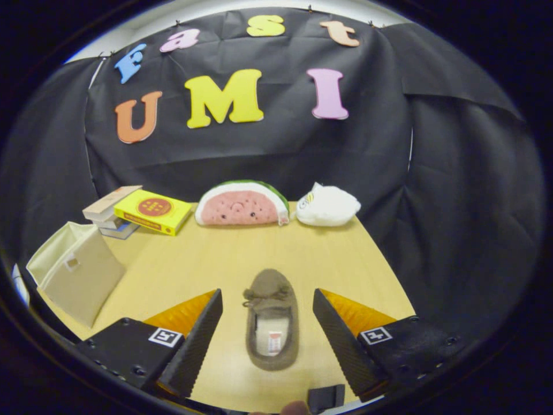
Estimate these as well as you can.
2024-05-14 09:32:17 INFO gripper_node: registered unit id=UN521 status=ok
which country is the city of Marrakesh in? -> Morocco
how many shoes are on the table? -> There is one shoe on the table.
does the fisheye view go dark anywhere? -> Yes, at the corners.
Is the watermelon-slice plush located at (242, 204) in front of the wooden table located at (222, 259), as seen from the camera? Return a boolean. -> false
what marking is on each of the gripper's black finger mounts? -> Each one has a square black-and-white fiducial-style tag.
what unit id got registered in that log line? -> The registered unit id is UN521.
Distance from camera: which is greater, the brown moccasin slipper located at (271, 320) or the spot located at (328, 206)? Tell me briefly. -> That's the spot located at (328, 206).
